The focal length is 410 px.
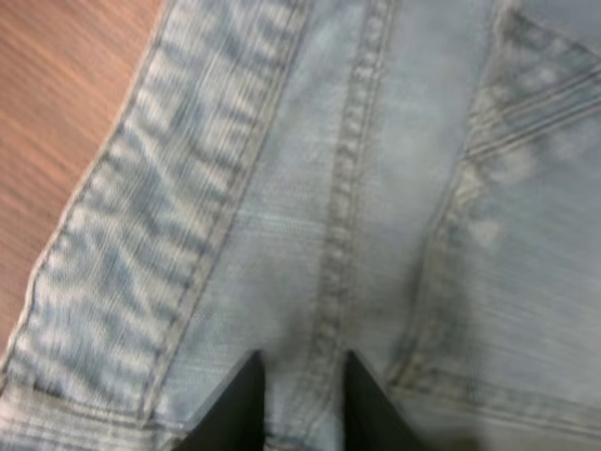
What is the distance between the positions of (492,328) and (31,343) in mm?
152

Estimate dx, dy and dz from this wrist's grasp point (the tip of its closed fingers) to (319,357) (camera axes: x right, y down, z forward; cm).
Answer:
(0.6, 0.9, 3.8)

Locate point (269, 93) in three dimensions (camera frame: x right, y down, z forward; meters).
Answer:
(-0.010, -0.041, 0.127)

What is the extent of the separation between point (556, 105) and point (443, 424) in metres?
0.120

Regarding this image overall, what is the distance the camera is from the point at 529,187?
14.1 cm

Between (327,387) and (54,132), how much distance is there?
0.391 ft

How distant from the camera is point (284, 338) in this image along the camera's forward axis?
13.2cm

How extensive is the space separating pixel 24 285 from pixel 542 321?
177mm

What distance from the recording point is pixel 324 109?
129mm

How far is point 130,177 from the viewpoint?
0.126 metres

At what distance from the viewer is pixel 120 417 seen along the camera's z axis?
0.419 ft

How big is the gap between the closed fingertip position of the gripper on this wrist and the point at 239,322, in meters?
0.041

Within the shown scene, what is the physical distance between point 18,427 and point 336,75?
0.487 feet

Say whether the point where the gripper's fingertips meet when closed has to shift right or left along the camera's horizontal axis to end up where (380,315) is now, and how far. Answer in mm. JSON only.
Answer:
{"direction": "right", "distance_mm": 26}

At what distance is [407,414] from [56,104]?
0.156 m

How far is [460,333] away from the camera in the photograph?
142mm

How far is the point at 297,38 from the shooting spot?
127 mm

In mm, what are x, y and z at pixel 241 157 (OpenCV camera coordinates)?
(-19, -21, 128)

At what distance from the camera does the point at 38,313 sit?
0.126 meters

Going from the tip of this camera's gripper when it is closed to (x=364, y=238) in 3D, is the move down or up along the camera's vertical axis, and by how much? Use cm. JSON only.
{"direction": "up", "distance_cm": 3.0}

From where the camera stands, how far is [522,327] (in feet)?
0.473

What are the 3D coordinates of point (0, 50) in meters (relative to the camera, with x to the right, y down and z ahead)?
(-0.091, -0.053, 0.124)
